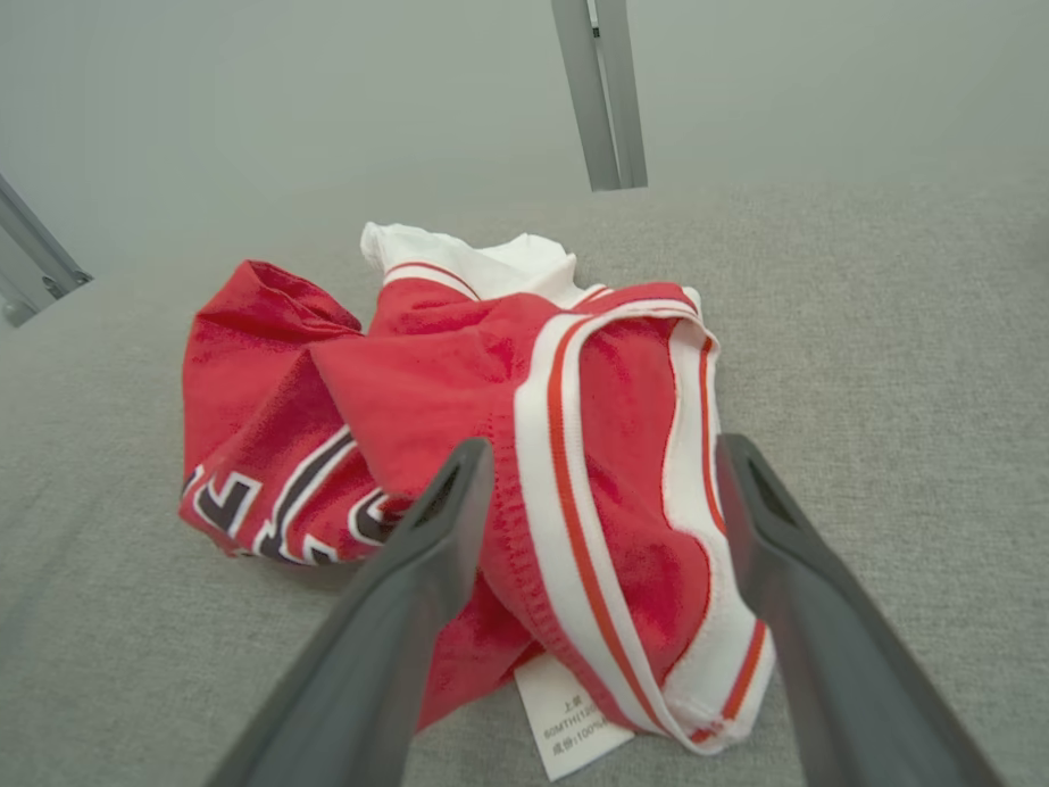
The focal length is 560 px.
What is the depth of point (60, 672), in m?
0.210
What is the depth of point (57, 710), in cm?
20.0
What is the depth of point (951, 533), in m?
0.170
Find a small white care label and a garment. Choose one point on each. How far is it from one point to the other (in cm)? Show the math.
Small white care label: pixel (575, 735), depth ≈ 15.7 cm
Garment: pixel (509, 356), depth ≈ 16.5 cm
Offset across the image ≈ 10.9 cm
Depth offset = 16.5 − 15.7 = 0.8 cm
Total distance = √(offset across the image² + depth offset²) = √(10.9² + 0.8²) = 10.9 cm
